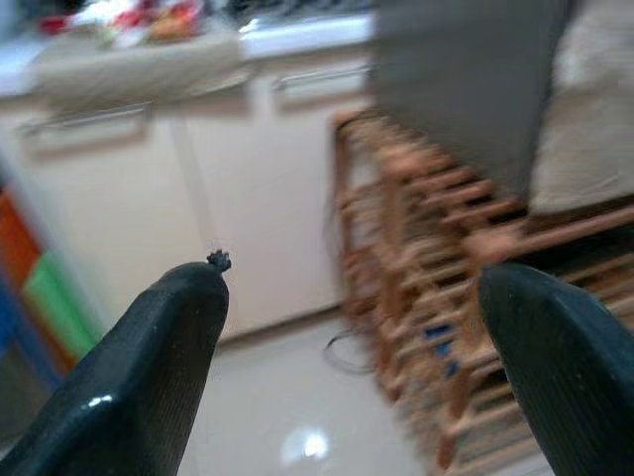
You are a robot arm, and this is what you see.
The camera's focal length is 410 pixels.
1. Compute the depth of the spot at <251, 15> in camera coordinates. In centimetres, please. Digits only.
80
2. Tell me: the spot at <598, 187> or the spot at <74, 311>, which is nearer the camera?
spot at <598, 187>
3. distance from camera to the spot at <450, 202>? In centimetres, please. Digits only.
51
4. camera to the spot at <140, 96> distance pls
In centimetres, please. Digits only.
67
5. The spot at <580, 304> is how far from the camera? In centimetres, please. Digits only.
7
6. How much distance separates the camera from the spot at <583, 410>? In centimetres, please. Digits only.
6
